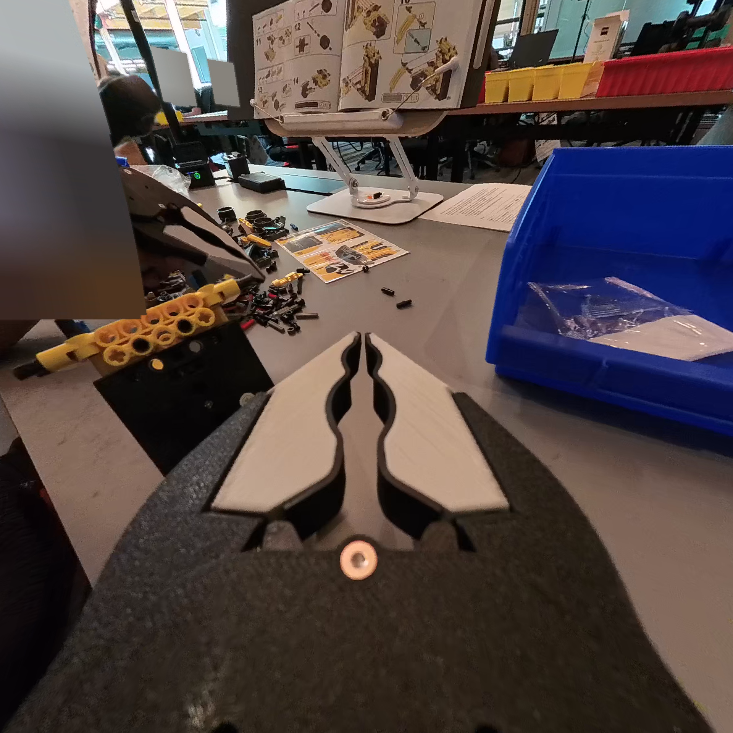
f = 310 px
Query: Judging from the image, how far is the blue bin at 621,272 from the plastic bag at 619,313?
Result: about 93 millimeters
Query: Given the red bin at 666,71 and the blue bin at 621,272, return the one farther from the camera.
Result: the red bin
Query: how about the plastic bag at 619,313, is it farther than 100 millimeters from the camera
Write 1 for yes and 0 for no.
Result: 1
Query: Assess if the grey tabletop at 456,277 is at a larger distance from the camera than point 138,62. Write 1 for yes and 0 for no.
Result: 0
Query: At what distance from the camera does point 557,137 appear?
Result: about 1335 millimeters
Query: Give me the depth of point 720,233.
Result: about 316 millimeters
